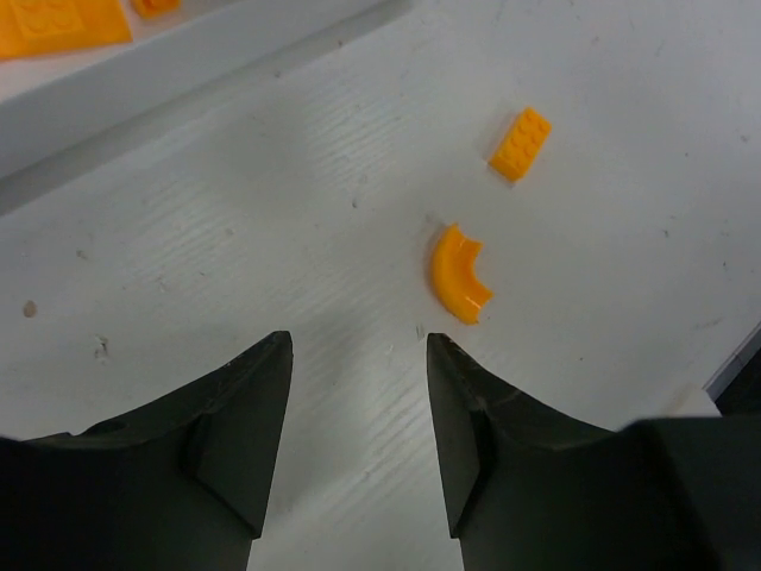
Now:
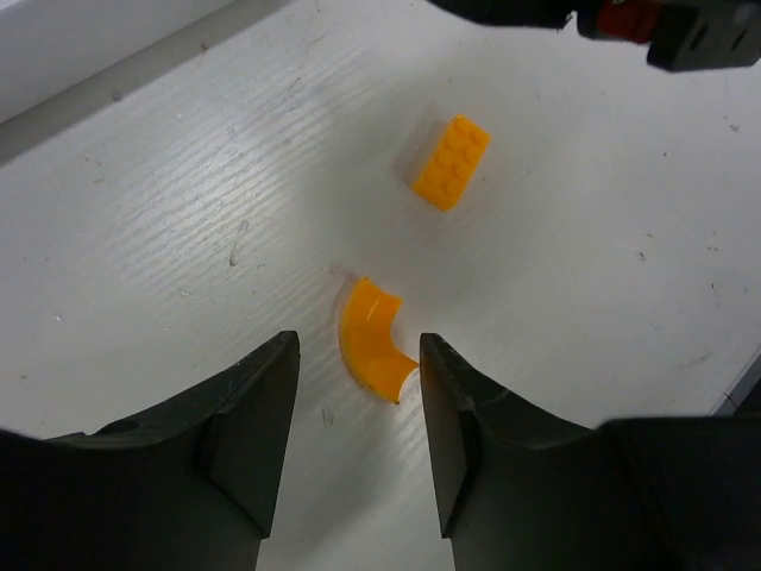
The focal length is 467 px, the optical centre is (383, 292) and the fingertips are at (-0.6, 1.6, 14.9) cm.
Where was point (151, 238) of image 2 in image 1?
[298, 181]
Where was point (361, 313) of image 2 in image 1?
[448, 252]
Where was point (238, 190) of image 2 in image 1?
[361, 151]
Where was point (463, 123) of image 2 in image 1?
[532, 113]
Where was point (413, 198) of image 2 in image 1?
[489, 170]
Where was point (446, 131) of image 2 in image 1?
[519, 119]
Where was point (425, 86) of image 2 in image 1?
[501, 84]
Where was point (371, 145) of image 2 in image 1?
[459, 126]
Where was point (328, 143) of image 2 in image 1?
[427, 122]
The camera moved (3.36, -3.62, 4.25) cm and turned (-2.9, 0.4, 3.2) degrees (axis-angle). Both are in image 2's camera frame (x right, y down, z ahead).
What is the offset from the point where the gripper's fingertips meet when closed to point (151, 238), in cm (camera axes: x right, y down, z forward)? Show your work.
Same point in image 1: (298, 181)
Lens distortion: small
Corrected for the turn = (298, 181) rotated by (2.9, -0.4, -3.2) degrees = (287, 161)
Disparity in x = 287 - 151 = 136 px
Pixels from centre = 287 - 383 = -96 px
Depth = (focal length × move right - pixels from centre × move ahead) / disparity = (467 × 3.36 - (-96) × 4.25) / 136 = (1569.12 - (-408)) / 136 = 1977.12 / 136 = 14.5 cm
Right of the camera = (x - centre x) × depth / focal length = (151 - 383) × 14.5 / 467 = -7.2 cm
Down from the camera = (y - centre y) × depth / focal length = (238 - 292) × 14.5 / 467 = -1.7 cm
From the fingertips = (right, down, depth) - fingertips = (-7.2, -1.7, 14.5) - (-0.6, 1.6, 14.9) = (-6.6, -3.3, -0.4) cm
Between the fingers? no
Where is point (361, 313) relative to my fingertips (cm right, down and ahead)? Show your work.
Same point in image 1: (448, 252)
Lens distortion: small
Corrected for the turn = (448, 252) rotated by (2.9, -0.4, -3.2) degrees = (442, 225)
Disparity in y = 225 - 313 = -88 px
Pixels from centre = 225 - 292 = -67 px
Depth = (focal length × move down - pixels from centre × move ahead) / disparity = (467 × (-3.62) - (-67) × 4.25) / (-88) = (-1690.54 - (-284.75)) / (-88) = -1405.79 / (-88) = 16.0 cm
Right of the camera = (x - centre x) × depth / focal length = (361 - 383) × 16.0 / 467 = -0.8 cm
Down from the camera = (y - centre y) × depth / focal length = (313 - 292) × 16.0 / 467 = 0.7 cm
From the fingertips = (right, down, depth) - fingertips = (-0.8, 0.7, 16.0) - (-0.6, 1.6, 14.9) = (-0.2, -0.9, 1.1) cm
Between the fingers? maybe
